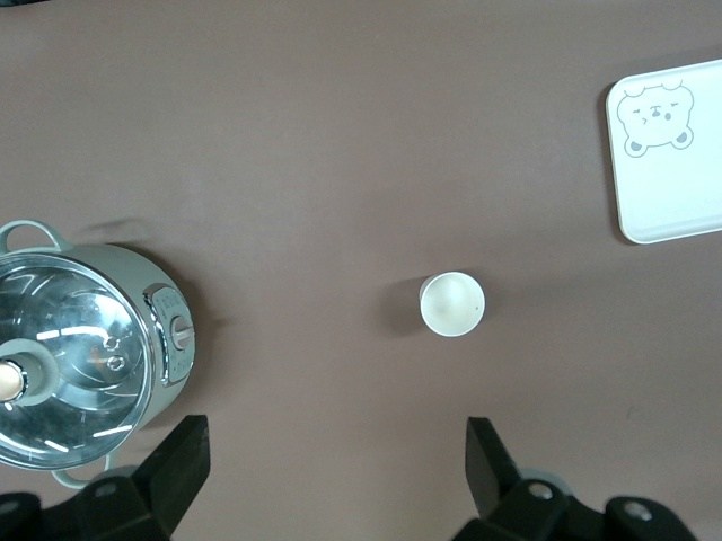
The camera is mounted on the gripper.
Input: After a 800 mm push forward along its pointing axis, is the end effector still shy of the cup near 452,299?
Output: no
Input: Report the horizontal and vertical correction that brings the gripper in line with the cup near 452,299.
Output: 113 mm to the right and 3 mm up
